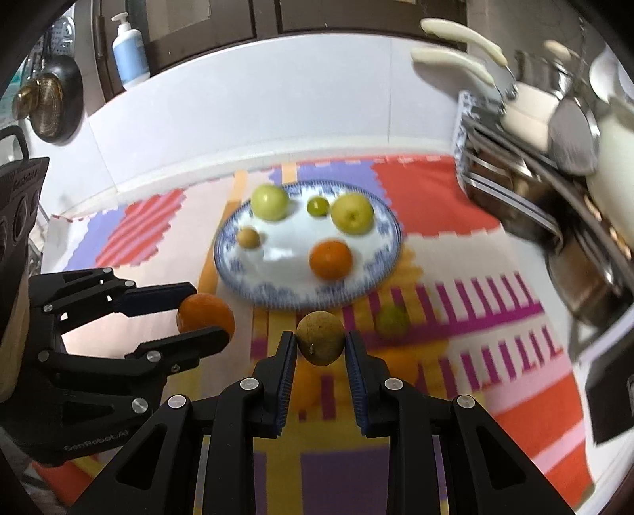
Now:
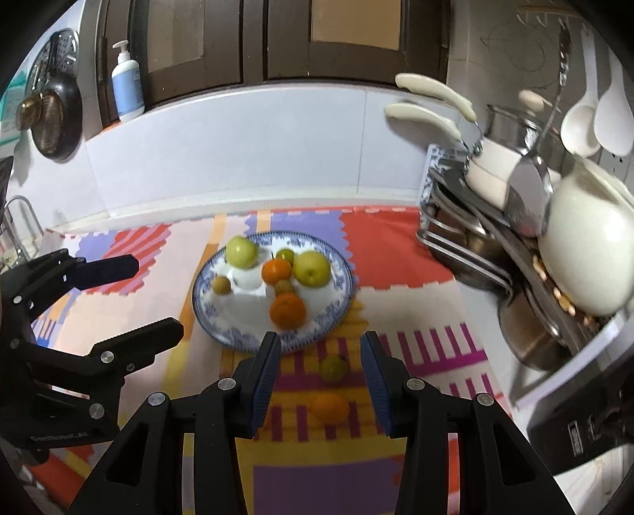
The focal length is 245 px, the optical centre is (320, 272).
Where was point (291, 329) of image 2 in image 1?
[337, 280]
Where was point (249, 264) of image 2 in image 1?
[279, 213]
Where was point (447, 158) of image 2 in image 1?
[479, 106]
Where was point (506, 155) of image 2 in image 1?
[543, 98]
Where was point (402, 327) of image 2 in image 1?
[458, 275]
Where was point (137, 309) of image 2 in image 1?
[150, 277]
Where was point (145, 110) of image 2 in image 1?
[151, 75]
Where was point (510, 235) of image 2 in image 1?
[558, 175]
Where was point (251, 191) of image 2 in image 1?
[274, 144]
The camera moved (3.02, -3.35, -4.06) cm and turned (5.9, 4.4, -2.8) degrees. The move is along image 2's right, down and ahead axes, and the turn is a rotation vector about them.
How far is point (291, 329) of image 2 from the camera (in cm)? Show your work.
Same point in image 1: (337, 280)
Lens distortion: small
Corrected for the turn = (337, 280) rotated by (-5.9, -4.4, 2.8) degrees = (317, 306)
Disparity in x = 317 − 291 = 26 px
Pixels from centre = 317 − 320 = -3 px
Depth = (focal length × move right − pixels from centre × move ahead) / disparity = (245 × 3.02 − (-3) × (-4.06)) / 26 = (739.9 − 12.18) / 26 = 727.72 / 26 = 28.0 cm
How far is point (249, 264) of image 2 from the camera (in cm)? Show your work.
Same point in image 1: (279, 213)
Lens distortion: small
Corrected for the turn = (279, 213) rotated by (-5.9, -4.4, 2.8) degrees = (263, 236)
Disparity in y = 236 − 264 = -28 px
Pixels from centre = 236 − 272 = -36 px
Depth = (focal length × move down − pixels from centre × move ahead) / disparity = (245 × (-3.35) − (-36) × (-4.06)) / (-28) = (-820.75 − 146.16) / (-28) = -966.91 / (-28) = 34.5 cm
